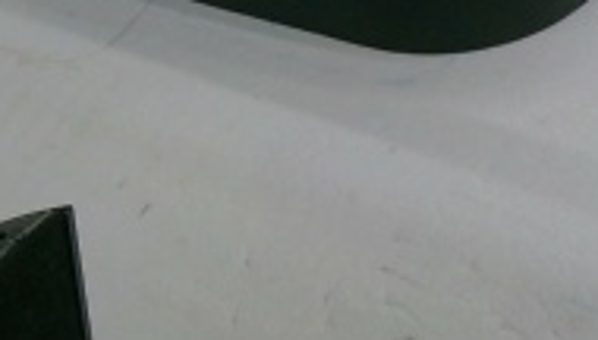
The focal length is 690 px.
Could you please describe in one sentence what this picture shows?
A blurry close view of a pale, lightly marked surface with a dark curved shape at the top edge and a dark angular shape in the lower left corner.
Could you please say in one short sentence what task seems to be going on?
No clear task can be made out from this view.
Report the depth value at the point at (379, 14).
About 23.7 centimetres.
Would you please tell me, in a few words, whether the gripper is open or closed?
It can't be clearly determined.
